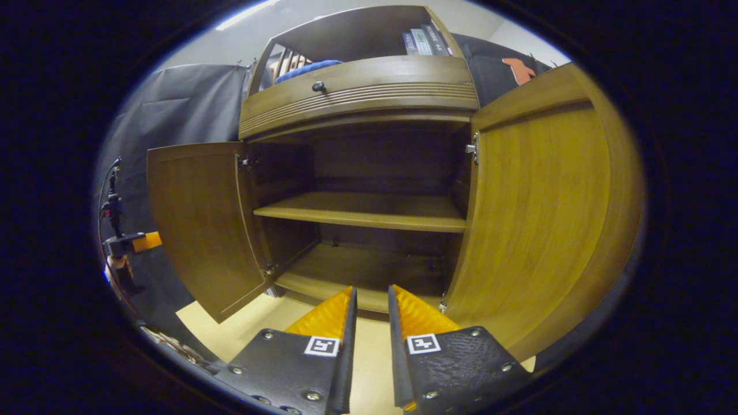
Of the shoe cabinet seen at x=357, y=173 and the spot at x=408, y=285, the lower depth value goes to the spot at x=408, y=285.
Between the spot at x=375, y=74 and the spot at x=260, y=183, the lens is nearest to the spot at x=375, y=74.
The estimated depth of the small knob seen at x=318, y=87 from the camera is 241 millimeters.
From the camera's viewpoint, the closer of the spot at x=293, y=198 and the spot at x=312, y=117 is the spot at x=312, y=117.
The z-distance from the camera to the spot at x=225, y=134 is 572 millimeters.
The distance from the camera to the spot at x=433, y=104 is 222 millimeters.
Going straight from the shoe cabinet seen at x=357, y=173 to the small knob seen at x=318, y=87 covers 378 millimeters.
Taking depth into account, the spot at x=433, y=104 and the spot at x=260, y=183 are 443 millimeters apart.
